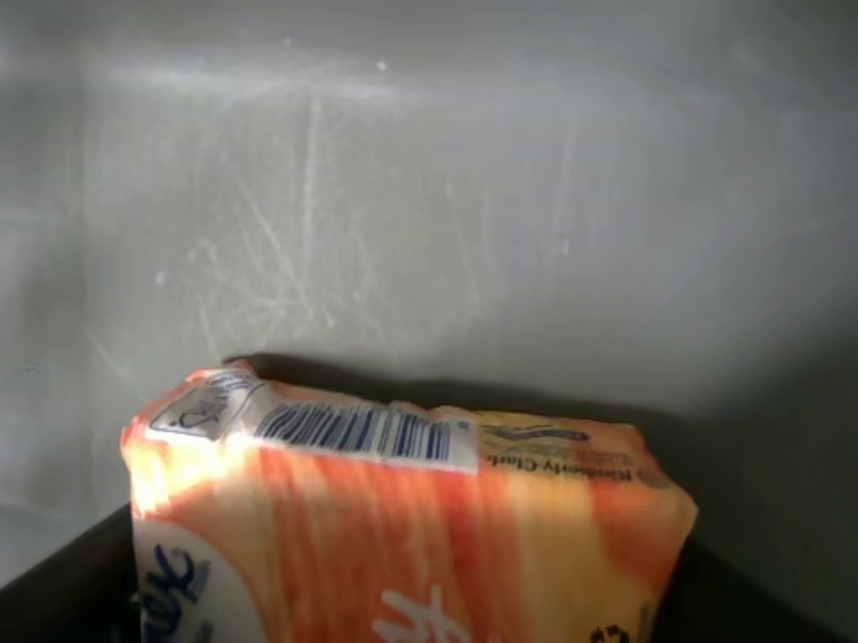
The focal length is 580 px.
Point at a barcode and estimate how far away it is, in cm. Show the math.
Pixel: (379, 431)
Opposite edges: (267, 417), (471, 445)
Apparent span = √((471 - 267)² + (445 - 417)²) = 206 px
Actual span ≈ 2.6 cm
Depth = focal length · actual span / apparent span = 580 · 2.6 / 206 = 7.3 cm
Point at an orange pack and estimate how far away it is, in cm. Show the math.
Pixel: (351, 518)
Opposite edges: (133, 503), (692, 503)
Apparent span = 692 - 133 = 559 px
Actual span ≈ 6.4 cm
Depth = focal length · actual span / apparent span = 580 · 6.4 / 559 = 6.6 cm
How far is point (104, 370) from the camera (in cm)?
10.4
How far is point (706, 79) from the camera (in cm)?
8.2
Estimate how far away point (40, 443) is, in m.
0.109
